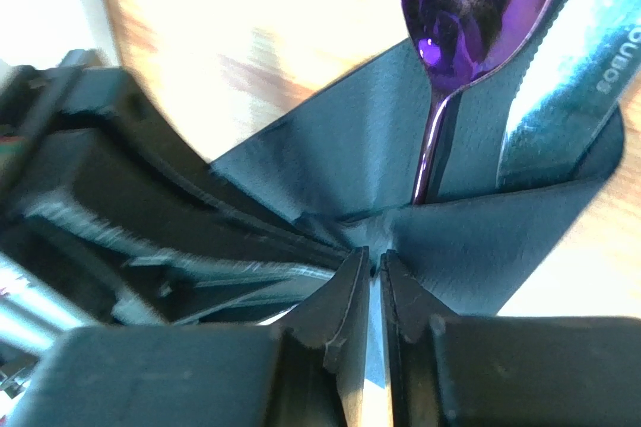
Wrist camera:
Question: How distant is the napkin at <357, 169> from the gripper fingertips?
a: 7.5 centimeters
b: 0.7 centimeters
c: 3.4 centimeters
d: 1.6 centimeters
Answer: c

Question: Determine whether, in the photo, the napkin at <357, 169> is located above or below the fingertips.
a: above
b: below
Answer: a

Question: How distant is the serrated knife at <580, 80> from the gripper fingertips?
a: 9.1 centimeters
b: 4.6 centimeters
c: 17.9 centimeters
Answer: a

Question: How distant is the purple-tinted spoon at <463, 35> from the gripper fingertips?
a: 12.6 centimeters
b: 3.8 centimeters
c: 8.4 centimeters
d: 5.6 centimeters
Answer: c

